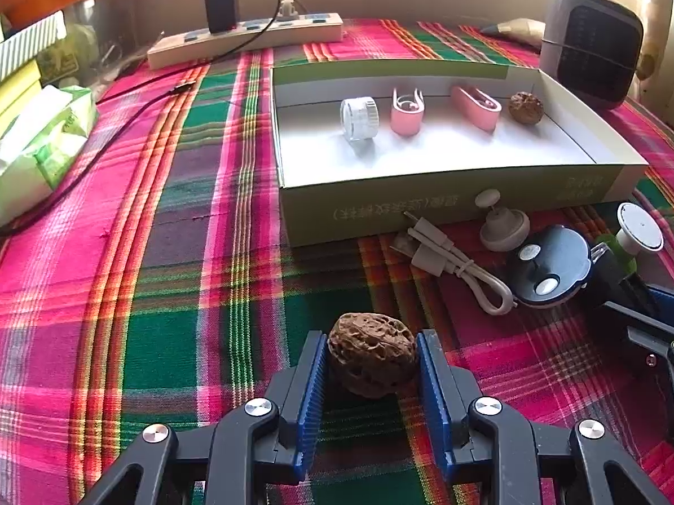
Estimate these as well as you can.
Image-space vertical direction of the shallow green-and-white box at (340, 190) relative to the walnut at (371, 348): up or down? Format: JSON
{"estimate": "up"}
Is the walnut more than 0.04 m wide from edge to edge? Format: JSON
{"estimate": false}
